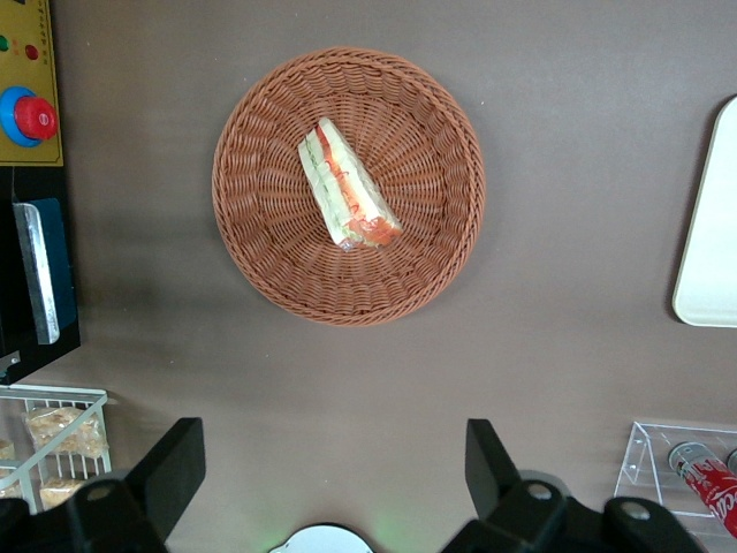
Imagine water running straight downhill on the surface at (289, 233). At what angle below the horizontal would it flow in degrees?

Approximately 2°

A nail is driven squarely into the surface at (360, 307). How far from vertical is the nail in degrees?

Approximately 58°

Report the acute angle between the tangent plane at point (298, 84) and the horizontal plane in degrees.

Approximately 57°

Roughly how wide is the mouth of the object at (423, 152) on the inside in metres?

Approximately 0.274 metres

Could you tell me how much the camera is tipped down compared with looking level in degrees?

Approximately 73°

